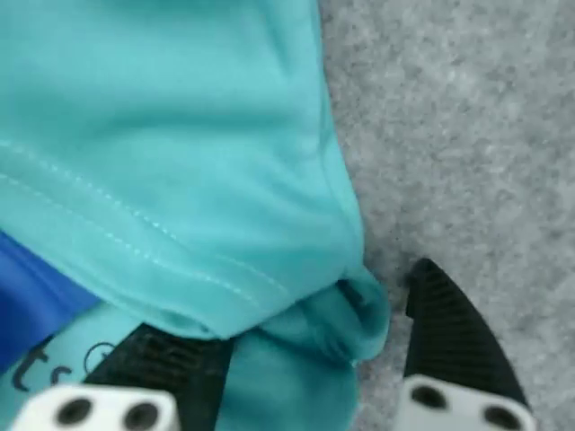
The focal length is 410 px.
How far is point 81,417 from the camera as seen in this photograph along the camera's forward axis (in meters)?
0.07

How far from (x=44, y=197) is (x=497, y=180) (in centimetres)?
11.7

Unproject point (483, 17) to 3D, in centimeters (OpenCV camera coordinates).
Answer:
(4.4, -4.2, 9.0)

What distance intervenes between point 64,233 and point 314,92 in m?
0.07

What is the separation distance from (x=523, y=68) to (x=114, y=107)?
9.7cm

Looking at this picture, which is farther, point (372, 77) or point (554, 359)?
point (554, 359)

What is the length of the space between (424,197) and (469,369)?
0.142 ft

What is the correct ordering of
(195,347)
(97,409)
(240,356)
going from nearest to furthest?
(97,409)
(195,347)
(240,356)

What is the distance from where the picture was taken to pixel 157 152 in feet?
0.34

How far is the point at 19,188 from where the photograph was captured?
0.11m

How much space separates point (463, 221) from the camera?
0.11 m

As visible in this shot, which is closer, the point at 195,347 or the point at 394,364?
the point at 195,347

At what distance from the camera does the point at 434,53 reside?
0.09m

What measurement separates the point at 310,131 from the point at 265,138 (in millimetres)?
11

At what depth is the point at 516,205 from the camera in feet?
0.35

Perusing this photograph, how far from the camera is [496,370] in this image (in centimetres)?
8.2

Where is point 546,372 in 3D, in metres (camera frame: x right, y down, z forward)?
(0.081, 0.050, 0.126)

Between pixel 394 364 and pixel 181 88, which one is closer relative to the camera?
pixel 181 88

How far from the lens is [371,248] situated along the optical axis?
0.11 meters

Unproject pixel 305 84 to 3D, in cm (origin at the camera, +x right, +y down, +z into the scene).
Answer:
(0.6, -2.9, 9.6)

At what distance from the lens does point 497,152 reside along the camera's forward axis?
0.10 meters

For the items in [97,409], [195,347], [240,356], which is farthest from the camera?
[240,356]

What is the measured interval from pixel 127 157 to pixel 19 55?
0.03 meters
